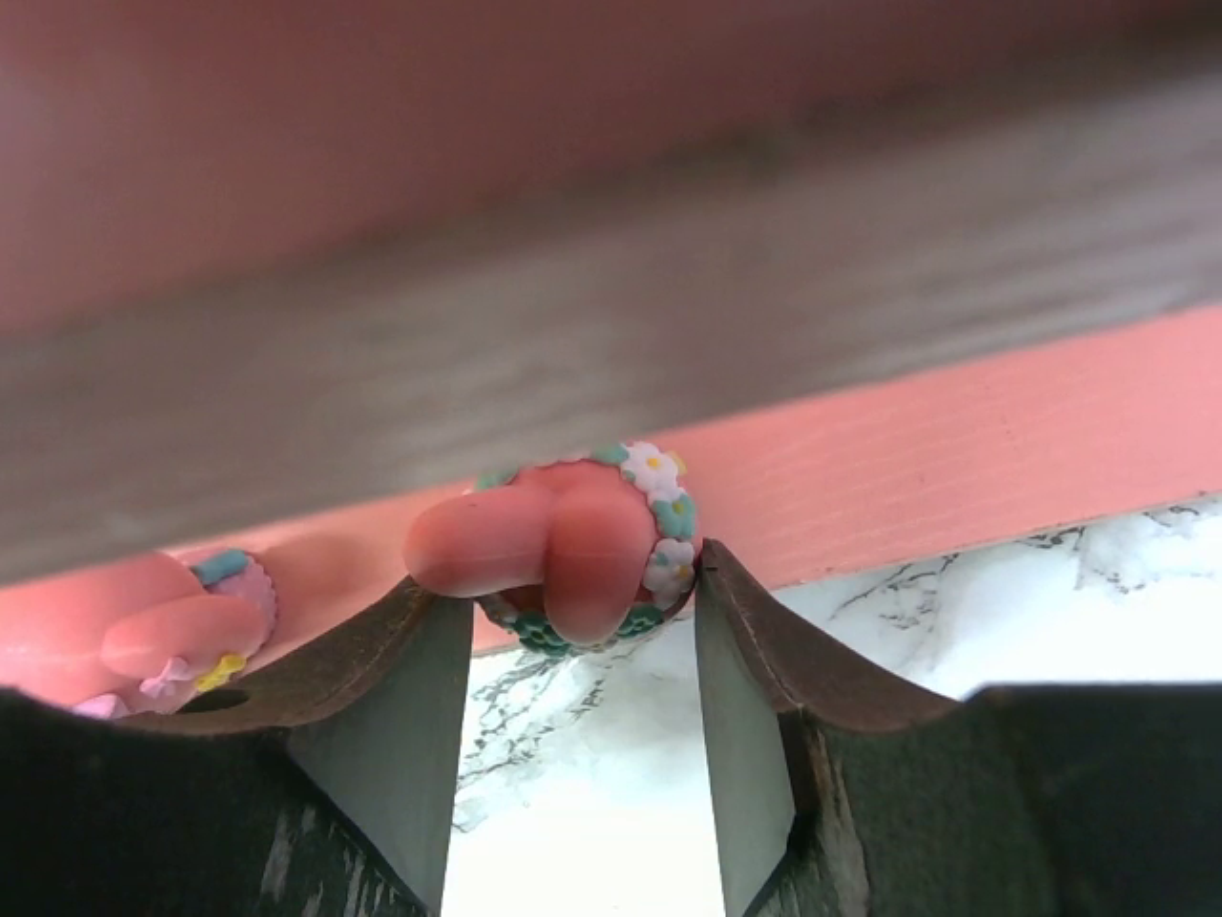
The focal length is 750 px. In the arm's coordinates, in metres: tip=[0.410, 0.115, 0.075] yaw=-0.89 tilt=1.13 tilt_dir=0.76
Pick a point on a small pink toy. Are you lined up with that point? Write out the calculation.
Small pink toy: pixel (575, 549)
Spot straight below the gripper: (585, 561)
Offset right in the picture ≈ 0.006 m
Offset up in the picture ≈ -0.002 m
Picture right, in the arm's axes = (cos(yaw), sin(yaw)) = (cos(-0.89), sin(-0.89)) = (0.629, -0.777)
Picture up, in the arm's axes = (-sin(yaw), cos(yaw)) = (0.777, 0.629)
Move = offset right * picture right + offset up * picture up = 0.006 * (0.629, -0.777) + (-0.002) * (0.777, 0.629) = (0.002, -0.006) m
Target = tip + move = (0.410, 0.115) + (0.002, -0.006) = (0.412, 0.109) m
Distance to move = sqrt(0.002^2 + (-0.006)^2) = 0.006 m
Lined up (within 0.02 m)? 0.006 < 0.02, so yes
